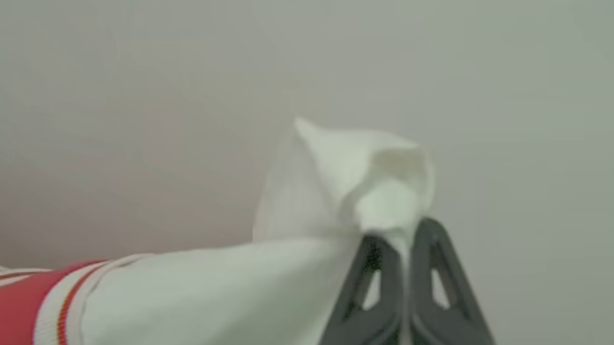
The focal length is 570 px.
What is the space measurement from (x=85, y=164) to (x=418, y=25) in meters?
0.214

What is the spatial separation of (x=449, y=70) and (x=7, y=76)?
24.5 centimetres

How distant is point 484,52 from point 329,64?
76 mm

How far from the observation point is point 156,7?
11.74 inches

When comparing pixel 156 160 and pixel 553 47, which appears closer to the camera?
pixel 553 47

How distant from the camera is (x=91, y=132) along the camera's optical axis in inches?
13.53

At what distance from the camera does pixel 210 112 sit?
31.6 centimetres

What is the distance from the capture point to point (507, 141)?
0.904ft

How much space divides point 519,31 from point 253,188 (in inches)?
6.63

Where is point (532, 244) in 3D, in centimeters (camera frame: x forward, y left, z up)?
(29.7, -12.5, -3.9)

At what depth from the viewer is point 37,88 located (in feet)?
1.116

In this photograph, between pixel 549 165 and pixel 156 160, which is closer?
pixel 549 165

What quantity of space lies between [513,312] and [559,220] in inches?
2.70

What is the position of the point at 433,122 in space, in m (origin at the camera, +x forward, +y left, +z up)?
(0.282, -0.064, 0.026)

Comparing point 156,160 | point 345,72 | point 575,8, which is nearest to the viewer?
point 575,8

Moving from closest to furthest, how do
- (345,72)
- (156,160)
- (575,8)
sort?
(575,8)
(345,72)
(156,160)

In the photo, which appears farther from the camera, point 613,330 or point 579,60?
point 613,330

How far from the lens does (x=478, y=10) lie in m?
0.253

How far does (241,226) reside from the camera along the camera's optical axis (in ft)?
1.133

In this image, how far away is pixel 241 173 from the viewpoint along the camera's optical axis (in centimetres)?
32.9

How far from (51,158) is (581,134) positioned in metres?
0.302

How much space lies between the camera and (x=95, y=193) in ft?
1.196

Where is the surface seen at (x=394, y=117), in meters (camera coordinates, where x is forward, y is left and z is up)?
(0.287, -0.045, 0.029)
